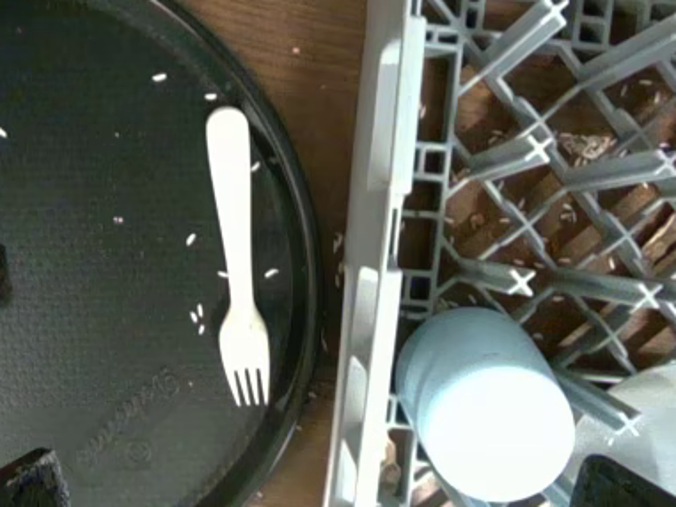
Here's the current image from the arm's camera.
Find a white fork. Give the pixel, then the depth in inches. Answer null if you can't see it.
(236, 257), 12.0 inches
Which has the larger depth value, the blue cup or the surface at (75, 169)? Answer in a sentence. Answer null if you can't see it.
The surface at (75, 169) is the farther one.
